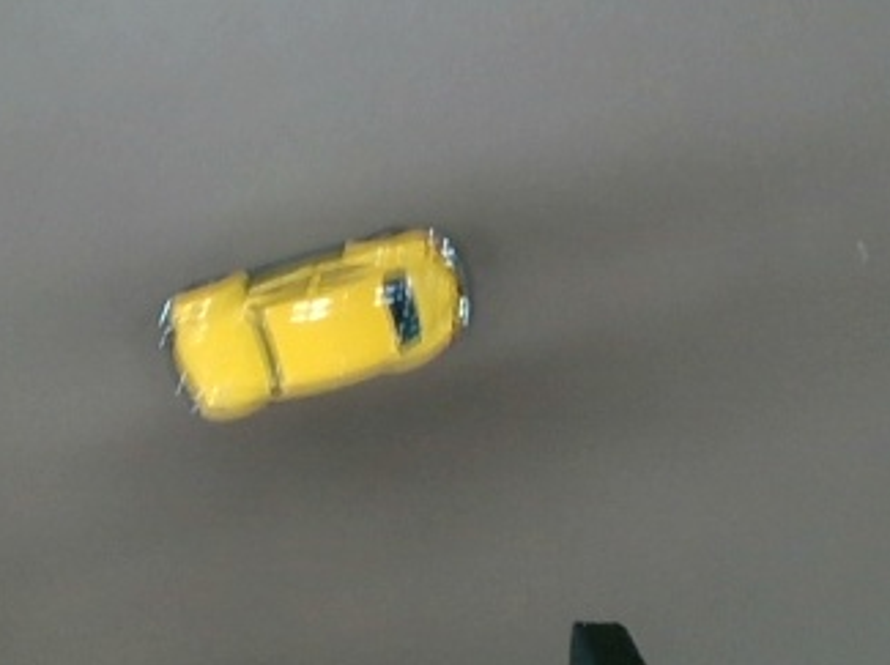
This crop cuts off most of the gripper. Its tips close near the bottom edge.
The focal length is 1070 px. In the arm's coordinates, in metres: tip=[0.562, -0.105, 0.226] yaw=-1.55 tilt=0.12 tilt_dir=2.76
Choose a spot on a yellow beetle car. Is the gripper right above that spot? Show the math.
Yellow beetle car: at (324, 321)
Going straight down, the gripper lands at: (326, 307)
Error right in the image ≈ 0.000 m
Error up in the image ≈ -0.005 m
Image right, in the arm's axes = (cos(yaw), sin(yaw)) = (cos(-1.55), sin(-1.55)) = (0.021, -1.000)
Image up, in the arm's axes = (-sin(yaw), cos(yaw)) = (1.000, 0.021)
Move = error right × image right + error up × image up = 0.000 × (0.021, -1.000) + (-0.005) × (1.000, 0.021) = (-0.005, 0.000) m
New position = tip + move = (0.562, -0.105) + (-0.005, 0.000) = (0.557, -0.105) m
Distance to move = √((-0.005)² + 0.000²) = 0.005 m
Lined up (within 0.02 m)? 0.005 < 0.02, so yes
